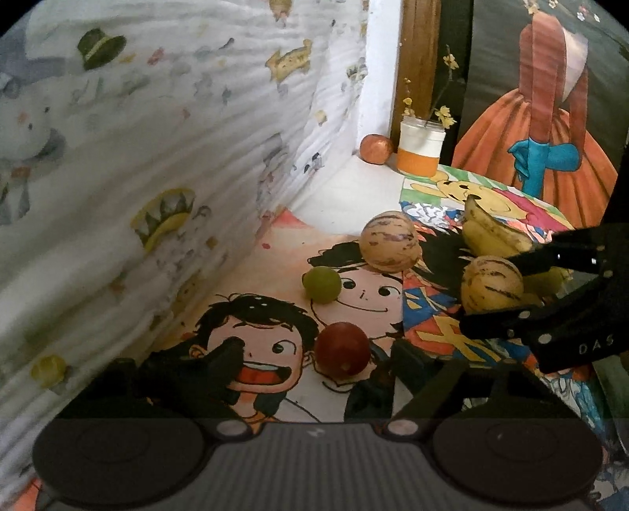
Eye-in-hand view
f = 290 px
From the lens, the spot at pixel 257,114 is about 6 inches away.
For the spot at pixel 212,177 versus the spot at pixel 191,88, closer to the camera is the spot at pixel 191,88.
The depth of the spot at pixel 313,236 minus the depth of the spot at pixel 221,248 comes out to 4 inches.
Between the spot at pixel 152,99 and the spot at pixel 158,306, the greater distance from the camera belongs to the spot at pixel 158,306.
